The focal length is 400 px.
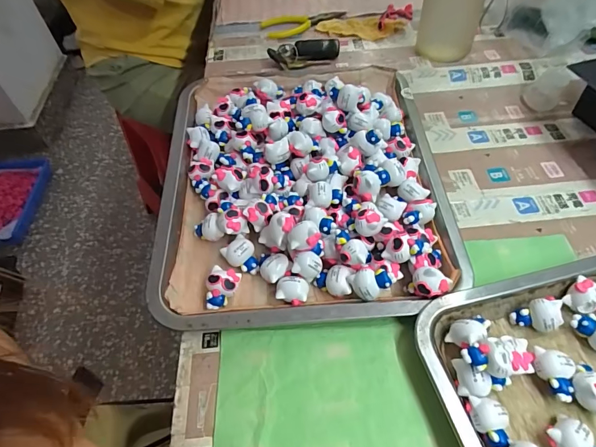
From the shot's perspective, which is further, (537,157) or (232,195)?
(537,157)

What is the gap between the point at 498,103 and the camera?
473mm

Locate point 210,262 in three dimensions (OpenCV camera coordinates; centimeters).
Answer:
(-7.8, 3.5, 35.2)

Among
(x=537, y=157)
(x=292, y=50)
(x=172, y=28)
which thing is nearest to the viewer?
(x=537, y=157)

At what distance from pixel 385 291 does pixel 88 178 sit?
1562mm

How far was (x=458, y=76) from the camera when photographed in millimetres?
485

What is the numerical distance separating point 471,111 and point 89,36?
2.439 feet

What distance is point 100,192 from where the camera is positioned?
154.9cm

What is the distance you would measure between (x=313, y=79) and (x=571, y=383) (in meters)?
0.375

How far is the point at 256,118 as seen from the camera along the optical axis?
392 mm

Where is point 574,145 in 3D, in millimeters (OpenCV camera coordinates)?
(296, -84, 426)

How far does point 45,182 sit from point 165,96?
108.2 centimetres

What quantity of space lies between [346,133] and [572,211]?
0.228 metres

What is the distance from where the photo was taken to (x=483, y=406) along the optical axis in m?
0.251

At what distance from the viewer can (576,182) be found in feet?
1.293

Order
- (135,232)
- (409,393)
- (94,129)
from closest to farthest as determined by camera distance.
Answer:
1. (409,393)
2. (135,232)
3. (94,129)

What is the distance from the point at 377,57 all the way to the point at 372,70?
0.173 feet

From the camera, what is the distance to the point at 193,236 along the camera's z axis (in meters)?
0.370

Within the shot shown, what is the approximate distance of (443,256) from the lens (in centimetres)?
33.3

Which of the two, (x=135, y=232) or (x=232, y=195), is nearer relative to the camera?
(x=232, y=195)

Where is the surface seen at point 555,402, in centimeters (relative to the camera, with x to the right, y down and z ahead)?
(17.4, 12.1, 26.8)

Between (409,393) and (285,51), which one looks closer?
(409,393)

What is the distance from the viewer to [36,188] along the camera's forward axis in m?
1.579
